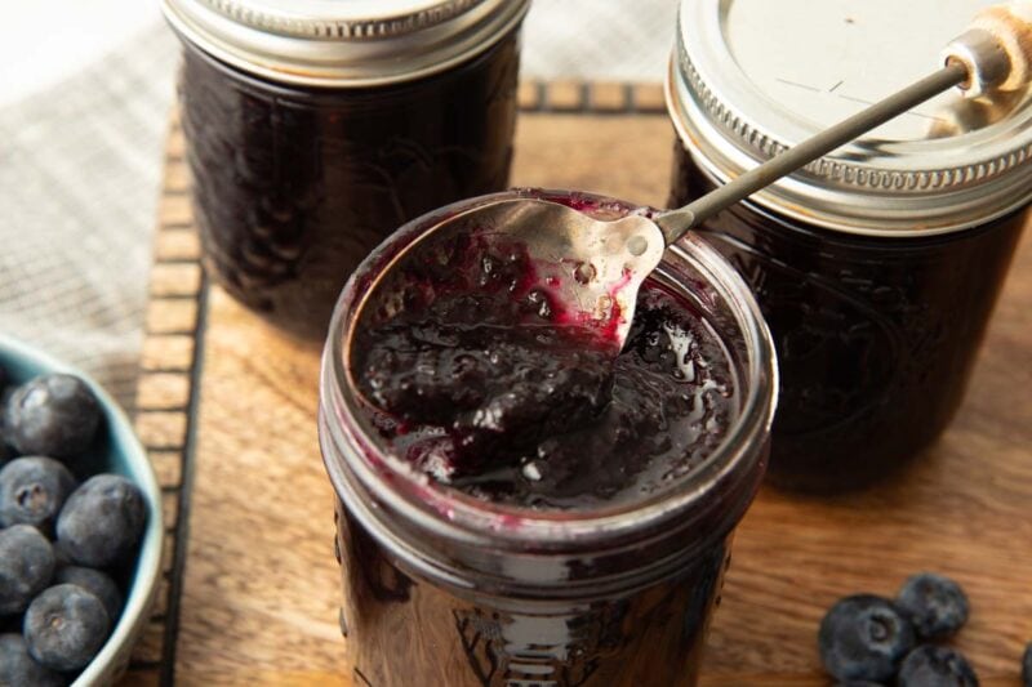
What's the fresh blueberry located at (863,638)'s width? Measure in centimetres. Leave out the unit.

1.6

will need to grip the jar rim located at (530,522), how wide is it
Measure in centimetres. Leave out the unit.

6.4

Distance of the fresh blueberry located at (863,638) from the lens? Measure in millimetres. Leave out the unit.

404

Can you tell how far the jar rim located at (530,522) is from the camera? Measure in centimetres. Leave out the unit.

31.6

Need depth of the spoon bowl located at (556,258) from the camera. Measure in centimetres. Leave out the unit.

36.0

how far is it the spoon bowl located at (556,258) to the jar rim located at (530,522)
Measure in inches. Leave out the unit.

2.3

